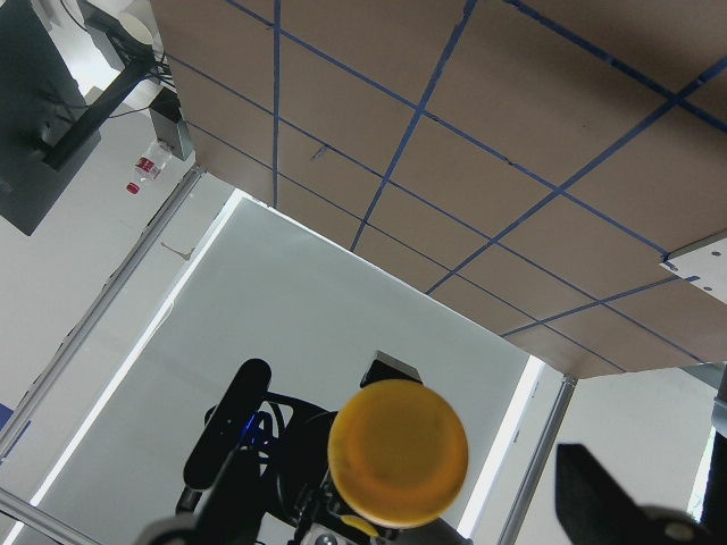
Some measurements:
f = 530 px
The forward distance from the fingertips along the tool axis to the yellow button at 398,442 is 0.024m.
